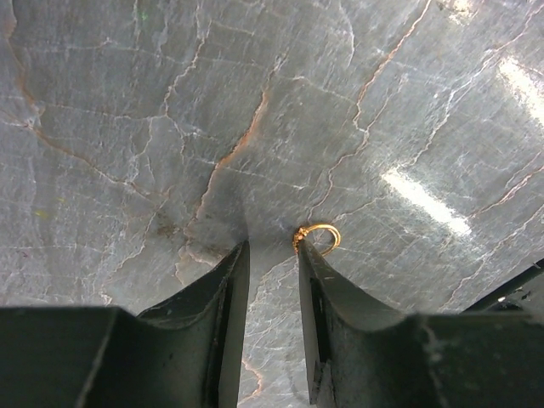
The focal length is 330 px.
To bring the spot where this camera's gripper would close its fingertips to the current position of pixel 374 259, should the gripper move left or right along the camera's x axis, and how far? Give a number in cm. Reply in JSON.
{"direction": "right", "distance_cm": 5.1}

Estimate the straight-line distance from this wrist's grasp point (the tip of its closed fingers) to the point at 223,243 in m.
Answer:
0.02

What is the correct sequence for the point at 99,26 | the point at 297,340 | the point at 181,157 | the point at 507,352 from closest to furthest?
the point at 507,352
the point at 99,26
the point at 181,157
the point at 297,340

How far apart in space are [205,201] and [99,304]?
3.32 inches

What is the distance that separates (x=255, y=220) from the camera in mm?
145

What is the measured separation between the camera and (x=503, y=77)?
0.392 ft

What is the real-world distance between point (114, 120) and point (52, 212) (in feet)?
0.16

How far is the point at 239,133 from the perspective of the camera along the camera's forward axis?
4.72 inches

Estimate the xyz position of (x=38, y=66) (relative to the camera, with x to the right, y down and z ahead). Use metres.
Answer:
(-0.072, -0.042, 0.099)

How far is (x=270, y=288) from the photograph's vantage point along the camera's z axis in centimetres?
17.4

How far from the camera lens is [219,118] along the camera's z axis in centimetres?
11.6

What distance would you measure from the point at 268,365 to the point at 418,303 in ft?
0.34

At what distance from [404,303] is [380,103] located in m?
0.13

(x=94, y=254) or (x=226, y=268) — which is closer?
(x=226, y=268)

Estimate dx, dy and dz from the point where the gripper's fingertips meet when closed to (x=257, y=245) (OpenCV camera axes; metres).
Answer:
(-0.007, 0.000, 0.005)

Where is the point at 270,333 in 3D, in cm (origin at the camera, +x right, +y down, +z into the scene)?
(-0.4, 7.7, 19.9)

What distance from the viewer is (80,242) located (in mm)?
141

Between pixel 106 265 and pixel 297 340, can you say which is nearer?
pixel 106 265

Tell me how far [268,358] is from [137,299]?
0.10 m

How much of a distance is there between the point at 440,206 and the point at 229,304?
112mm

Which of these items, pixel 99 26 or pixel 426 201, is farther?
pixel 426 201

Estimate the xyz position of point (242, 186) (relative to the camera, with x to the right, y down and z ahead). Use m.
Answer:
(-0.014, -0.007, 0.134)

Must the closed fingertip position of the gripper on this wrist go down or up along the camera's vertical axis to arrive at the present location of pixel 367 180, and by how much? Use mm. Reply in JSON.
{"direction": "up", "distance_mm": 29}

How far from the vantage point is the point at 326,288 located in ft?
0.30

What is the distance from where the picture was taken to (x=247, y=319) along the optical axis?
18.7cm

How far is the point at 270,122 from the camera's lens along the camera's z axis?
119 millimetres

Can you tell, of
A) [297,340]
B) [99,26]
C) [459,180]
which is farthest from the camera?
[297,340]
